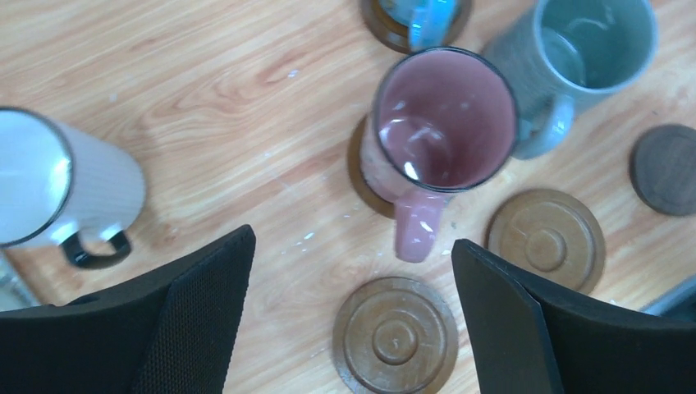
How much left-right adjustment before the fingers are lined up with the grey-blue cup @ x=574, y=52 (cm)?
Around 19.2 centimetres to the right.
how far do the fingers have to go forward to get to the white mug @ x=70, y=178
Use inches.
Around 2.6 inches forward.
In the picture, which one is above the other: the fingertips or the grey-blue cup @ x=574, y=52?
The grey-blue cup @ x=574, y=52 appears above the fingertips in the picture.
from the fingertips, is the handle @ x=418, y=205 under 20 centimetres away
yes
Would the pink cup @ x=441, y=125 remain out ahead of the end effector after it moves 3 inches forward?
yes
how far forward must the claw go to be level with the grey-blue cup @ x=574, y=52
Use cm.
Approx. 22.3 centimetres.
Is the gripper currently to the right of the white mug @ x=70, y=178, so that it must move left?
yes
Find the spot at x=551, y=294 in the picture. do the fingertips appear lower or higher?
The fingertips are higher in the picture.
